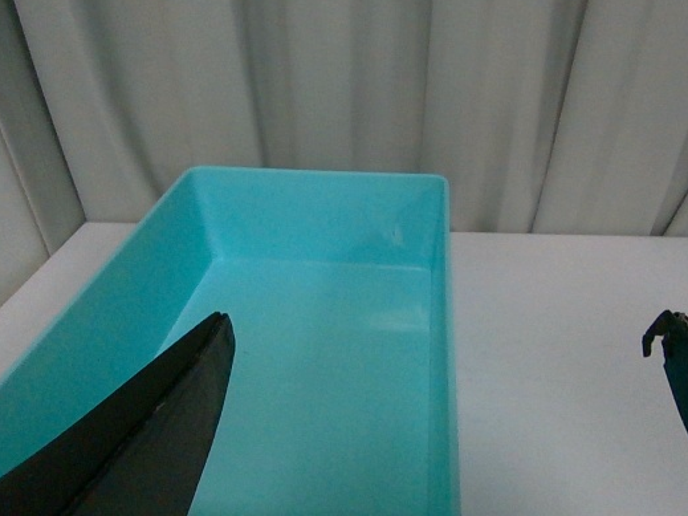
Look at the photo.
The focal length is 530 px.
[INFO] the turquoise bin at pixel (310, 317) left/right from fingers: 7.8 cm to the left
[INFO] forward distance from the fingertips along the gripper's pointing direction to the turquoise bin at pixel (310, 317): 27.5 cm
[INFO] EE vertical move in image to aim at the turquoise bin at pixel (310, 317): Down
